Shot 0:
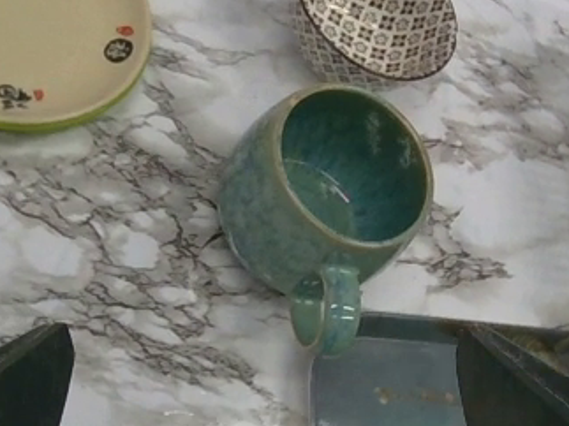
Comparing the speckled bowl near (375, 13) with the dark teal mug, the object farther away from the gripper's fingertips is the speckled bowl.
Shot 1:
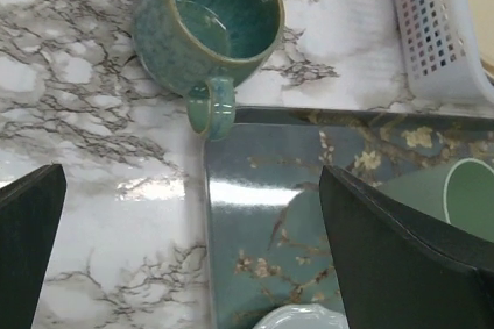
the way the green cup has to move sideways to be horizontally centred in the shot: left.
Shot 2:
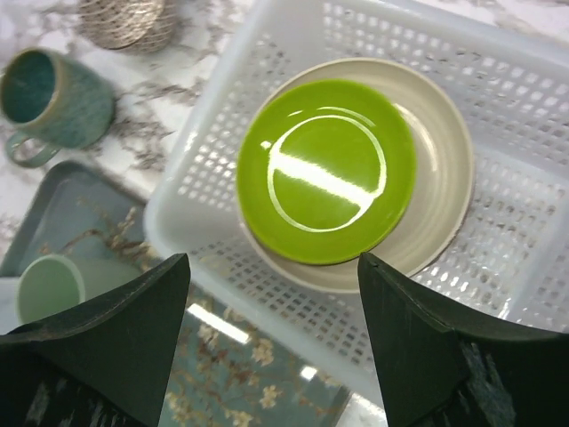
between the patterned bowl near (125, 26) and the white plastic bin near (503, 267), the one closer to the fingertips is the white plastic bin.
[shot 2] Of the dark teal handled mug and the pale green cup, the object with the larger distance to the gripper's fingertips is the dark teal handled mug.
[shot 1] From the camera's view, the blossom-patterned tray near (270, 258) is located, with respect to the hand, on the right.
